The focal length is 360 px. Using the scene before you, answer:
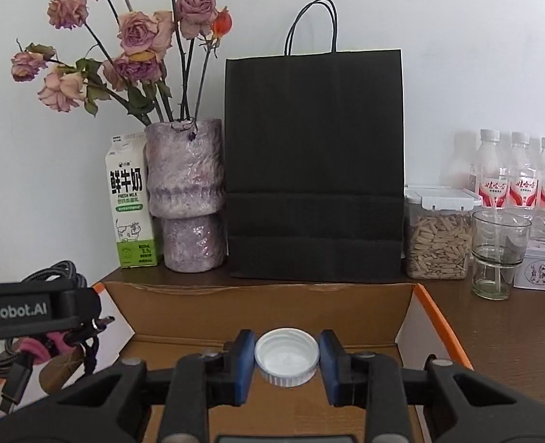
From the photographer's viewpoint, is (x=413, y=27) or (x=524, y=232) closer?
(x=524, y=232)

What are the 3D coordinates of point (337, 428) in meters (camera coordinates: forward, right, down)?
(0.237, 0.049, 0.157)

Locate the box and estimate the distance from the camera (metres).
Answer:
(266, 304), 0.338 metres

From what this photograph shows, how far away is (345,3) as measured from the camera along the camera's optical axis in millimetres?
515

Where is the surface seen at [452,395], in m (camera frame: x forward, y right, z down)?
(0.065, 0.040, 0.038)

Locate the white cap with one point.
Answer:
[286,350]

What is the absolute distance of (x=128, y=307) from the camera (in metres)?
0.36

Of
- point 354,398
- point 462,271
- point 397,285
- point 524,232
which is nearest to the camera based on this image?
point 354,398

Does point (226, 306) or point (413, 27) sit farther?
point (413, 27)

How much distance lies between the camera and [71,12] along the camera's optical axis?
41.4cm

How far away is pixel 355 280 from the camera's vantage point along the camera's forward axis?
1.667ft

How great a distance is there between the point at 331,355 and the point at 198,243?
480 millimetres

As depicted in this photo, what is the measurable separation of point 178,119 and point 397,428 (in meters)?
0.53

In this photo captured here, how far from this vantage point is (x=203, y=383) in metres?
0.08

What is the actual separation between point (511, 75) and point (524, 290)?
364 mm

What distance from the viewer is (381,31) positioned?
516mm

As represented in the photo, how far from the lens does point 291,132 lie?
0.49 meters

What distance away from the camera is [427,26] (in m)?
0.49

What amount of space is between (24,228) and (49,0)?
0.59m
